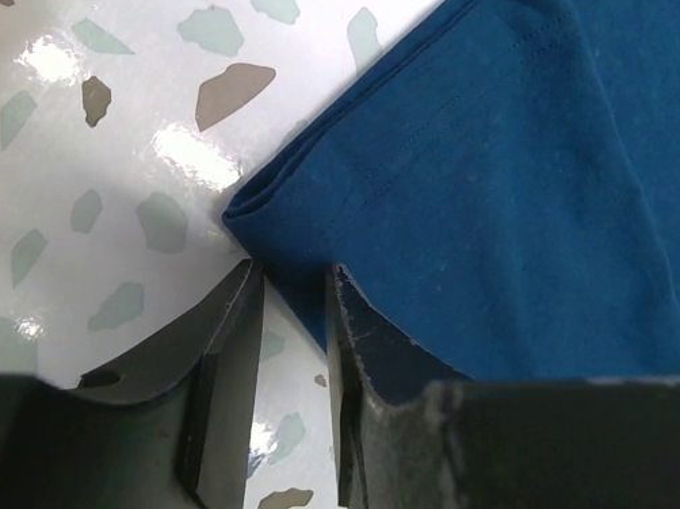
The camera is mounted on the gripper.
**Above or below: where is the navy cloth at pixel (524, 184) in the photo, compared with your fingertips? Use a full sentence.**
In the photo, the navy cloth at pixel (524, 184) is above the fingertips.

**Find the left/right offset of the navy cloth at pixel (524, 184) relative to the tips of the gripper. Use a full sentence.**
To line the gripper up with the navy cloth at pixel (524, 184), it needs to move 8 centimeters to the right.

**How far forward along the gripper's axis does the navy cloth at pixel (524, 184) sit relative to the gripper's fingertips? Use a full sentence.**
Along where the gripper points, the separation between its tips and the navy cloth at pixel (524, 184) is 5 centimeters.

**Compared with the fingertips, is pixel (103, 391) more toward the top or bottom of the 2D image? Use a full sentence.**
Pixel (103, 391) is closer to the bottom edge than the fingertips.

